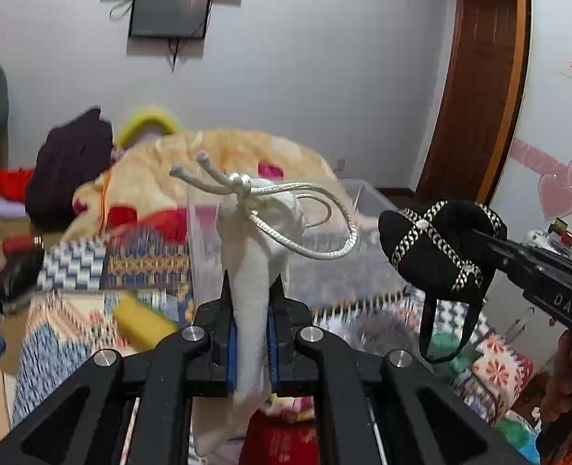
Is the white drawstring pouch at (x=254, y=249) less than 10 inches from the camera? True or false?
true
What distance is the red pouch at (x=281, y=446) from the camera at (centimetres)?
From where the picture was taken, the red pouch at (x=281, y=446) is about 15.7 centimetres away.
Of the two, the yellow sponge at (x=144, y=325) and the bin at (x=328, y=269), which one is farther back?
Given the yellow sponge at (x=144, y=325) and the bin at (x=328, y=269), the farther one from the lens is the bin.
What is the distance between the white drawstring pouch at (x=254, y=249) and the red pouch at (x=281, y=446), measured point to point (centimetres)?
The distance separating the white drawstring pouch at (x=254, y=249) and the red pouch at (x=281, y=446) is roughly 15.1 centimetres.
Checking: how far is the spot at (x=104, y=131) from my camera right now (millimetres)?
Looking through the camera, the spot at (x=104, y=131) is about 754 millimetres away.
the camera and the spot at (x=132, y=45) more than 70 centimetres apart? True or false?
true
